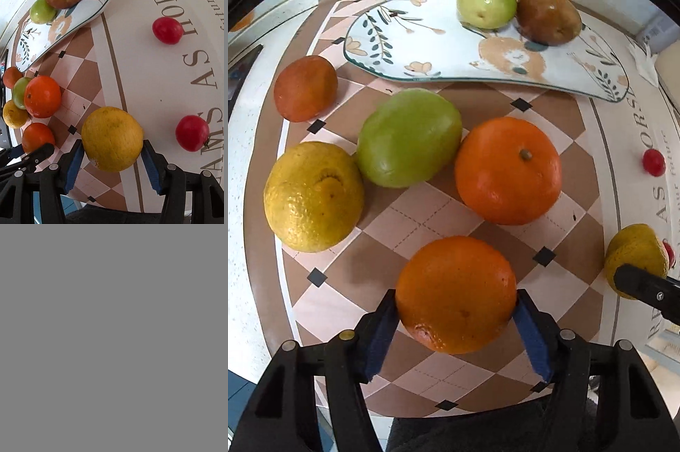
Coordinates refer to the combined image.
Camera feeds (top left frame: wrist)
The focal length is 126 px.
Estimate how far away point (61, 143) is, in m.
0.186
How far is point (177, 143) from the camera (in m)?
0.112
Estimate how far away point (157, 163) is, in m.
0.077
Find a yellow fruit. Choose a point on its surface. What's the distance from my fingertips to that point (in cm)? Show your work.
Where the fingertips would meet: at (113, 144), depth ≈ 12.9 cm
Yellow fruit: at (112, 140), depth ≈ 9.1 cm
Ahead = object depth - fingertip depth = 9.1 - 12.9 = -3.8 cm
Right of the fingertips ≈ -0.1 cm
Down from the fingertips ≈ -1.4 cm
Total distance = √(ahead² + right² + down²) = √((-3.8)² + (-0.1)² + (-1.4)²) = 4.1 cm
